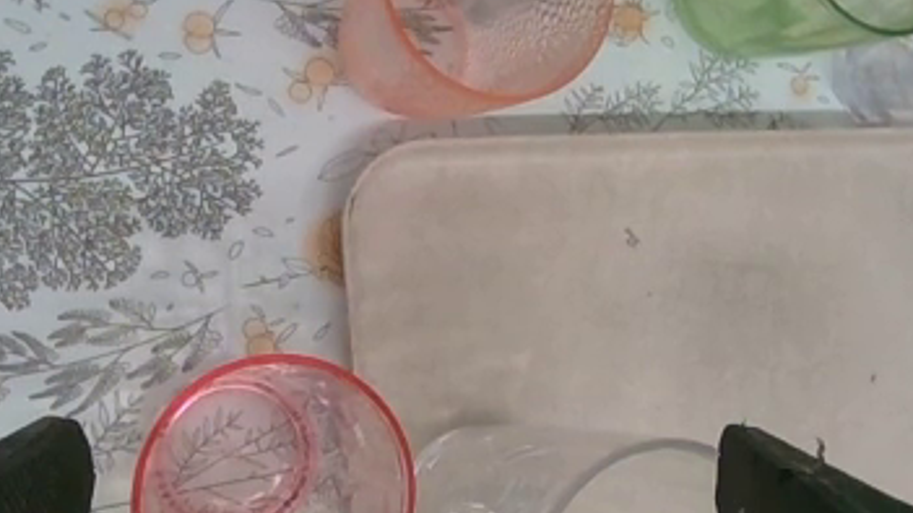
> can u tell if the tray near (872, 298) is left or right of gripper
right
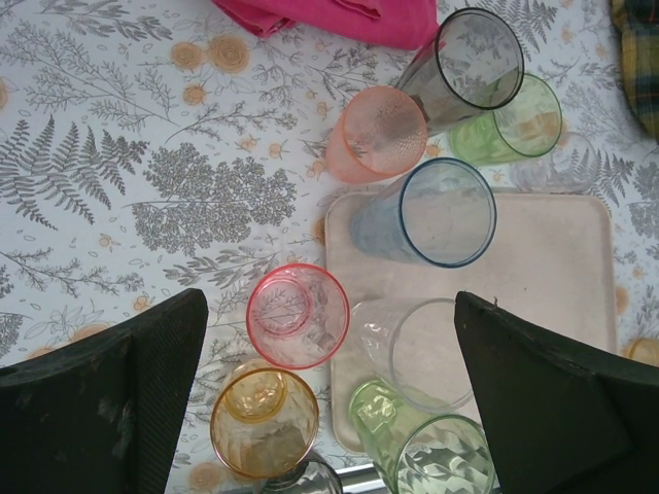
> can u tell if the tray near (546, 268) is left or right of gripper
right
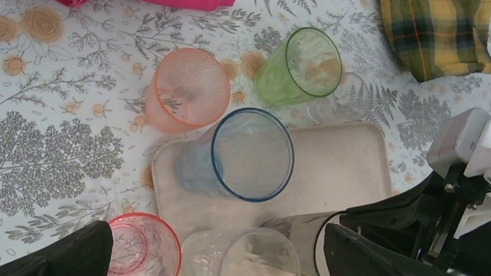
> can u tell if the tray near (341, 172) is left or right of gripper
right
